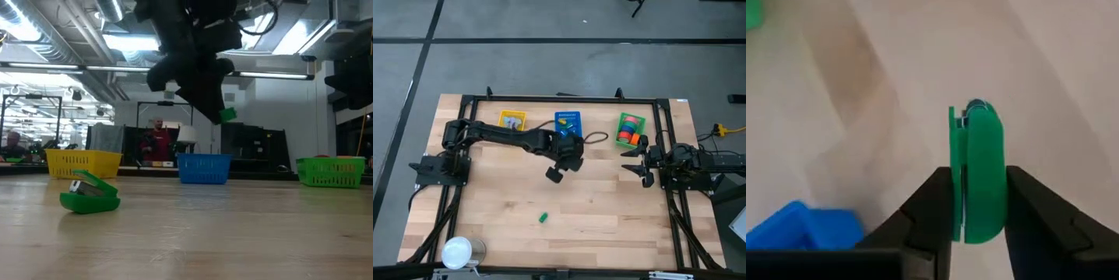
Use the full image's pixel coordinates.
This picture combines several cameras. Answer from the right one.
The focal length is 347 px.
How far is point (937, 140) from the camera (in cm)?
22.3
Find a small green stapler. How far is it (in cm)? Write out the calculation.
Pixel: (976, 167)
Opposite edges: (951, 172), (1005, 169)
Span in the image = √((1005 - 951)² + (172 - 169)²) = 54 px
Actual span ≈ 1.6 cm
Depth = focal length · actual span / span in the image = 347 · 1.6 / 54 = 10.3 cm
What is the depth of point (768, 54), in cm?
27.3
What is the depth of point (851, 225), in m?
0.225
